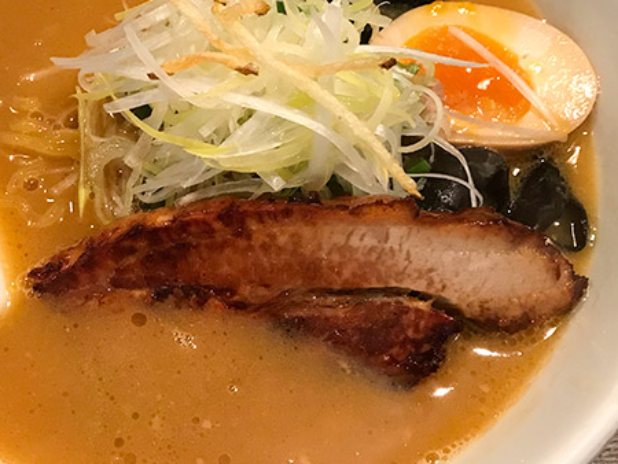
Along its longest axis, the grilled pork slice @ 324,258 measures 12cm.
A ruler laid along the soft-boiled egg half would read about 5cm.
The range from the camera to the grilled pork slice @ 324,258 is 27cm.
